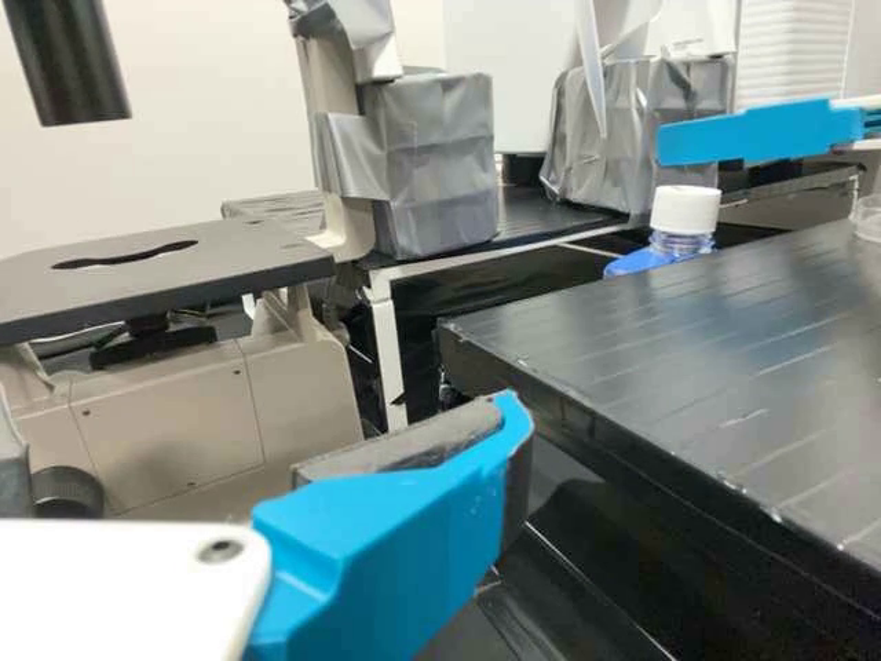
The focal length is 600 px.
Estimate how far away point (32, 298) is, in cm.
30.1
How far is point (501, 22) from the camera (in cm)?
63.0
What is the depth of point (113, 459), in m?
0.34
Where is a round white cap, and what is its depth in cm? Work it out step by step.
Location: (683, 210)
Opposite edges: (682, 233), (687, 186)
Span in the image = √((687 − 682)² + (233 − 186)²) = 47 px
Actual span ≈ 3.0 cm
Distance = focal length × actual span ÷ span in the image = 600 × 3.0 ÷ 47 = 38.3 cm
